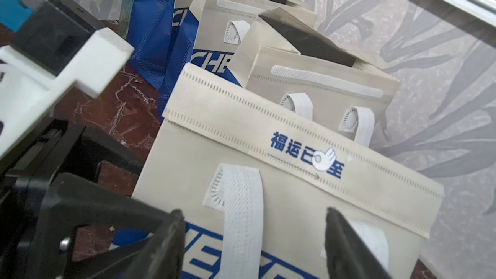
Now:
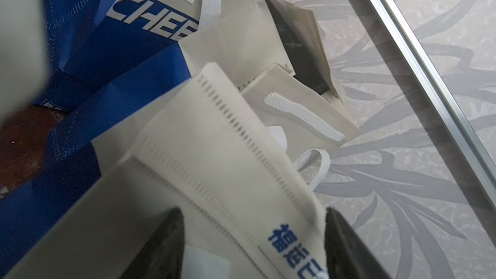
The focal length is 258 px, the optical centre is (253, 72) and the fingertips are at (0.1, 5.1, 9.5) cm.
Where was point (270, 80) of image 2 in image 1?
[264, 57]
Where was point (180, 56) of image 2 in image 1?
[230, 74]
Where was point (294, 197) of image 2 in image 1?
[279, 117]
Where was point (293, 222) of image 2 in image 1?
[283, 130]
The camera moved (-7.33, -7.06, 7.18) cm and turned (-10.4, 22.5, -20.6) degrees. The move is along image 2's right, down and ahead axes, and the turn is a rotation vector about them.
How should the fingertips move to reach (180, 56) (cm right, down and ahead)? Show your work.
In image 1: (230, 74)
Lens distortion: small
Without the rotation = (230, 74) rotated by (10.4, -22.5, 20.6) degrees = (129, -5)
Parallax in y = -5 - 56 = -61 px
Pixels from centre = -5 - 72 = -77 px
Depth = (focal length × move down - pixels from centre × move ahead) / parallax = (258 × (-7.06) - (-77) × 7.18) / (-61) = (-1821.48 - (-552.86)) / (-61) = -1268.62 / (-61) = 20.8 cm
Right of the camera = (x - centre x) × depth / focal length = (180 - 253) × 20.8 / 258 = -5.9 cm
Down from the camera = (y - centre y) × depth / focal length = (56 - 72) × 20.8 / 258 = -1.3 cm
From the fingertips = (right, down, depth) - fingertips = (-5.9, -1.3, 20.8) - (0.1, 5.1, 9.5) = (-6.0, -6.4, 11.3) cm
If I closed now, would that point be between the fingertips? no
